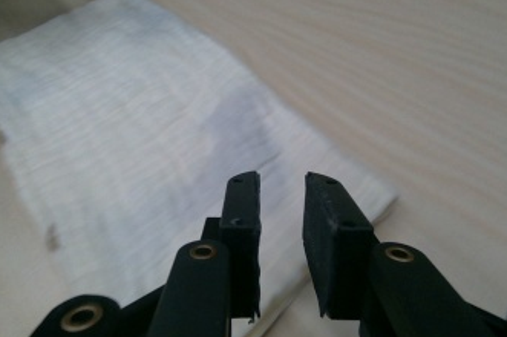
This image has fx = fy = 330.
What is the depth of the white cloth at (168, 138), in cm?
20.0
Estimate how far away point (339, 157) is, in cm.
17.8
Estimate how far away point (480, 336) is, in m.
0.049
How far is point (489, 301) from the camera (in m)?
0.132
